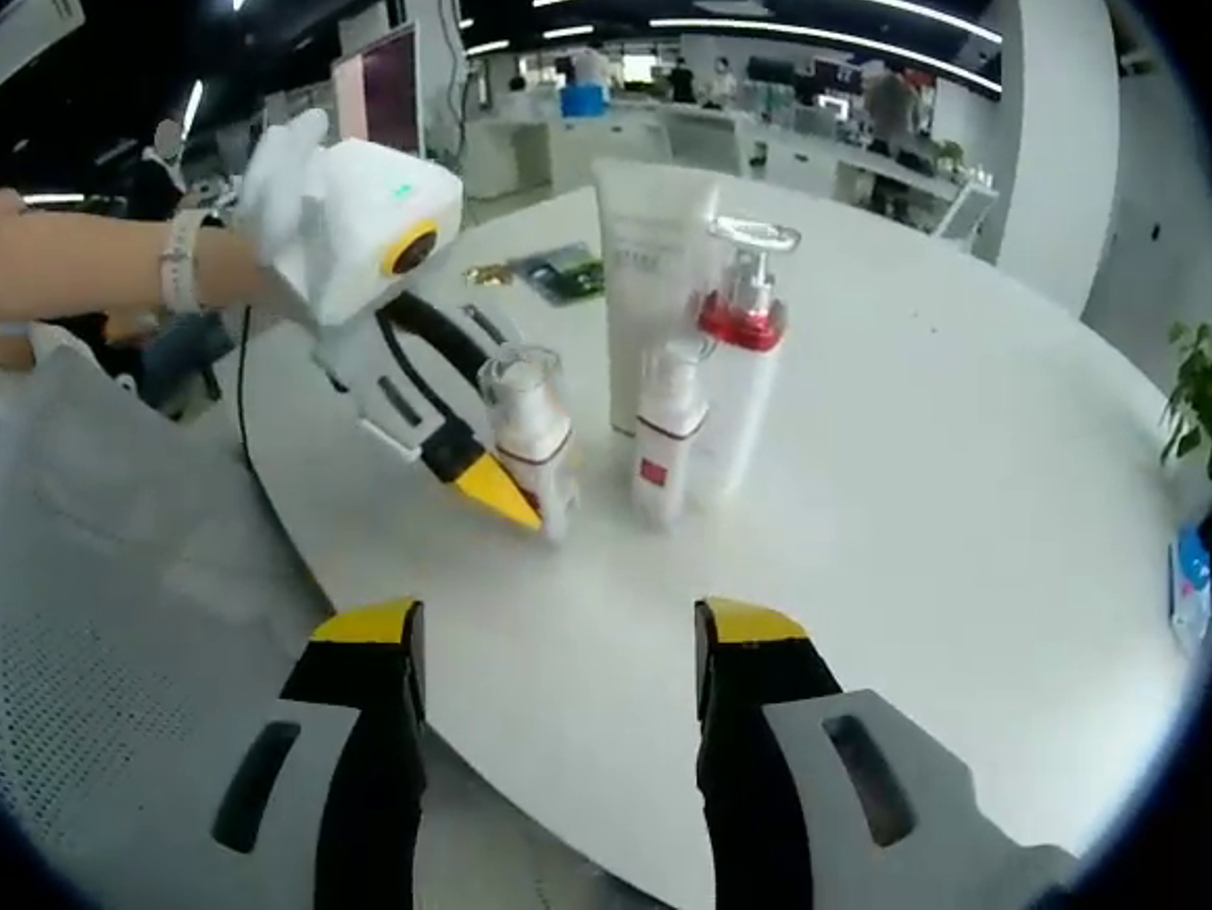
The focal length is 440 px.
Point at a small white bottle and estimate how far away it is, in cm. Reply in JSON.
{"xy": [672, 408], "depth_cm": 18.8}
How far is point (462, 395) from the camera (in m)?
0.358
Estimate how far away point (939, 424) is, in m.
0.285
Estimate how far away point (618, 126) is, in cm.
222.4
